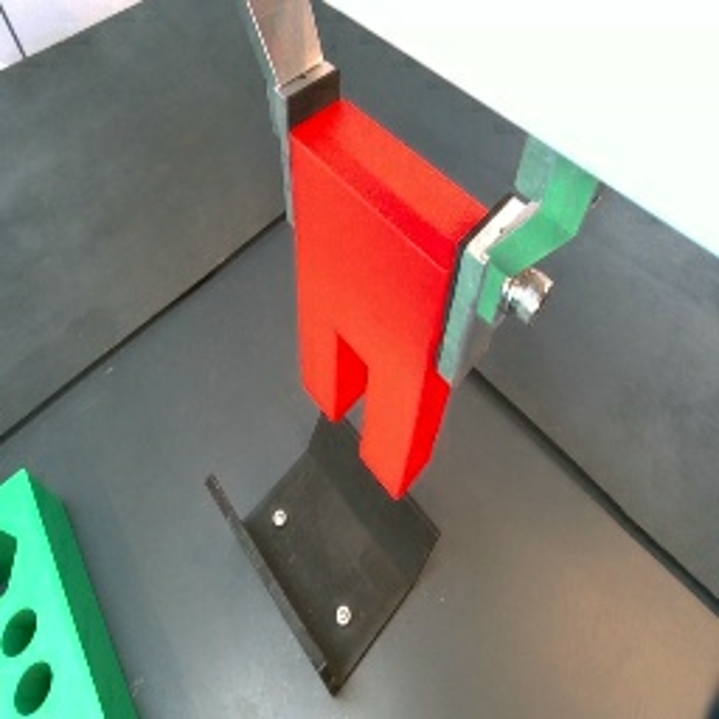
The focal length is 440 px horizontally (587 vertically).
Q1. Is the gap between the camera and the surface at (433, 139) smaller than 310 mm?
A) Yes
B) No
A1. B)

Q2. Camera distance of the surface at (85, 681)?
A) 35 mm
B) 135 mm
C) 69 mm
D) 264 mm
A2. D)

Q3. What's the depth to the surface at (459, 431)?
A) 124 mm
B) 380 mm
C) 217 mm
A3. B)

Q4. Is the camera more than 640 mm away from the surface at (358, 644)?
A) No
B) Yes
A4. A)

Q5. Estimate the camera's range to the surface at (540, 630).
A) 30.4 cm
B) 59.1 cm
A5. A)

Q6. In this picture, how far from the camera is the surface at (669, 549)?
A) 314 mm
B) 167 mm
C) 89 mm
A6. A)

